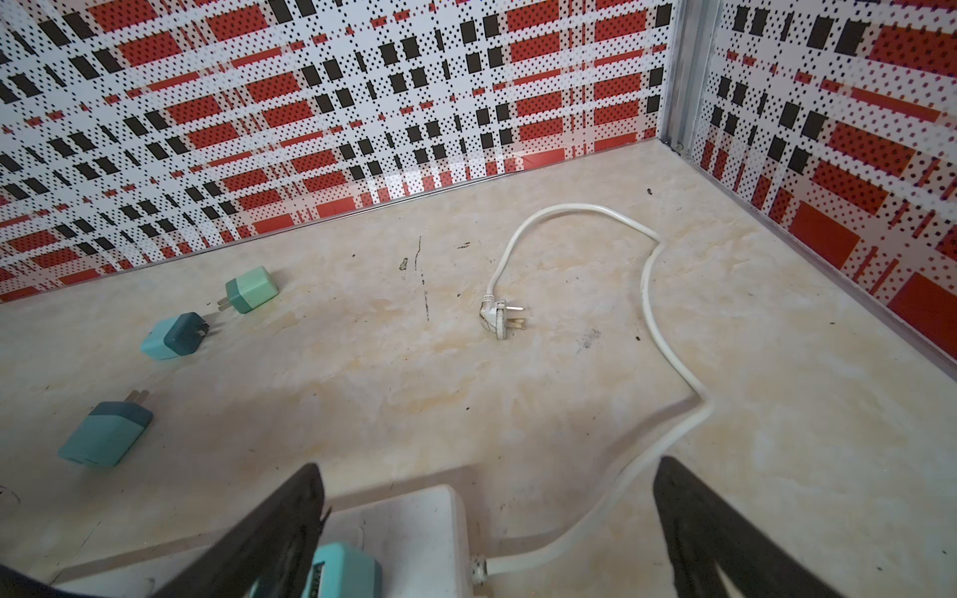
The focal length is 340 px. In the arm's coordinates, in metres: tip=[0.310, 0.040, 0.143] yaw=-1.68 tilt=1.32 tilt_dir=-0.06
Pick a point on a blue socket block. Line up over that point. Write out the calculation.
Blue socket block: at (174, 339)
Spot straight below the gripper: (530, 585)
Error right in the picture ≈ -0.352 m
Error up in the picture ≈ 0.202 m
Picture right, in the arm's axes = (cos(yaw), sin(yaw)) = (cos(-1.68), sin(-1.68)) = (-0.109, -0.994)
Picture up, in the arm's axes = (-sin(yaw), cos(yaw)) = (0.994, -0.109)
Move = error right * picture right + error up * picture up = -0.352 * (-0.109, -0.994) + 0.202 * (0.994, -0.109) = (0.239, 0.328) m
New position = tip + move = (0.310, 0.040) + (0.239, 0.328) = (0.549, 0.368) m
Length of the move = sqrt(0.239^2 + 0.328^2) = 0.406 m
Lined up before moving (within 0.02 m)? 0.406 >= 0.02, so no
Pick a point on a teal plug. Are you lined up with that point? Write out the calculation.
Teal plug: at (250, 289)
Spot straight below the gripper: (530, 585)
Error right in the picture ≈ -0.292 m
Error up in the picture ≈ 0.260 m
Picture right, in the arm's axes = (cos(yaw), sin(yaw)) = (cos(-1.68), sin(-1.68)) = (-0.109, -0.994)
Picture up, in the arm's axes = (-sin(yaw), cos(yaw)) = (0.994, -0.109)
Move = error right * picture right + error up * picture up = -0.292 * (-0.109, -0.994) + 0.260 * (0.994, -0.109) = (0.290, 0.262) m
New position = tip + move = (0.310, 0.040) + (0.290, 0.262) = (0.600, 0.302) m
Length of the move = sqrt(0.290^2 + 0.262^2) = 0.391 m
Lined up (within 0.02 m)? 0.391 >= 0.02, so no
